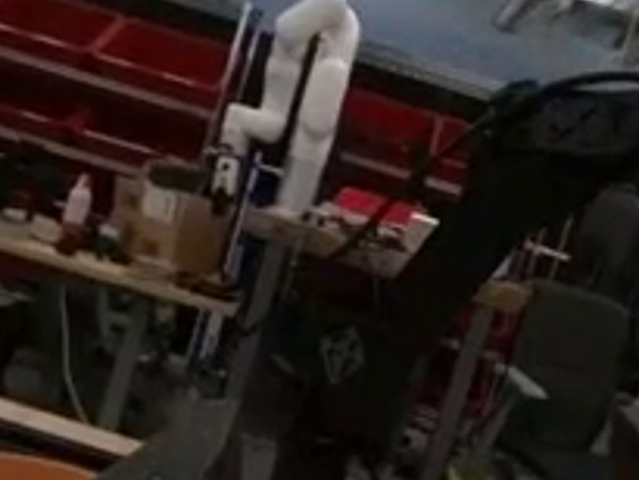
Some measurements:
Depth estimate for the spot at x=590, y=20, please. (in m)
5.04 m
Range to the spot at x=210, y=204 in m?
3.29 m
Guess how far the spot at x=537, y=182 is from the lens. (in m)
0.59 m
